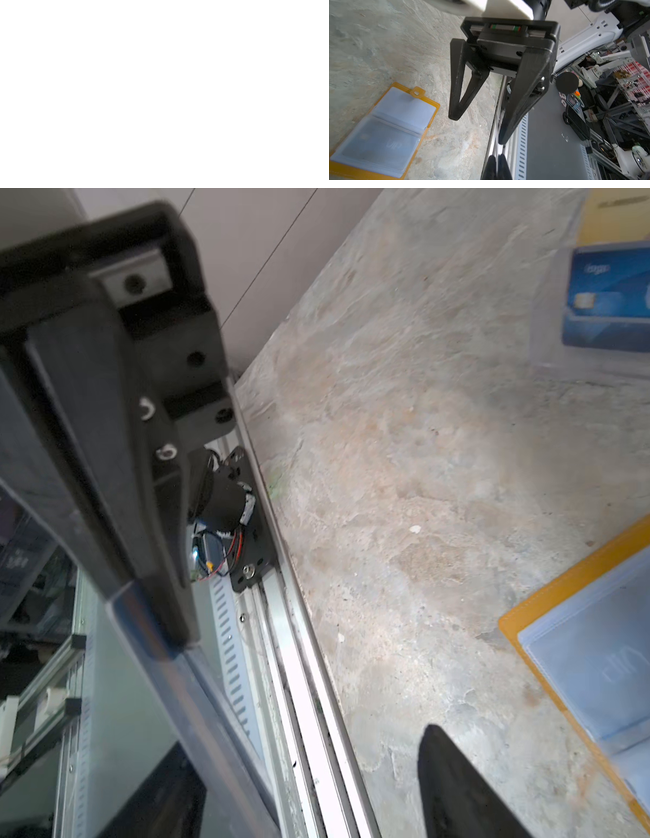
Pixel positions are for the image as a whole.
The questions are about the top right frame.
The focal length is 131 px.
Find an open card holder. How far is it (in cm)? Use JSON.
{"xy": [366, 177], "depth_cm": 19.7}
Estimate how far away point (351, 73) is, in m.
0.25
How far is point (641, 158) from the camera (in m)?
0.72
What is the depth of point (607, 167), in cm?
68.3
